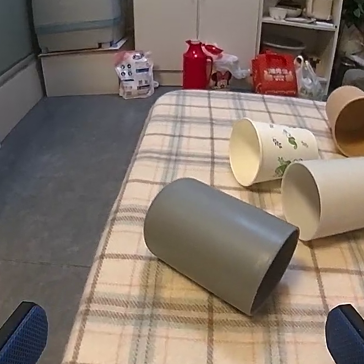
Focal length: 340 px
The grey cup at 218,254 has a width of 6.6 centimeters.
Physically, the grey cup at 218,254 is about 11.9 centimeters in length.
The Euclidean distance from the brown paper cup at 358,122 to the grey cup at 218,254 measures 37.2 centimeters.
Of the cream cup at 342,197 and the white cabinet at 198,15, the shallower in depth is the cream cup.
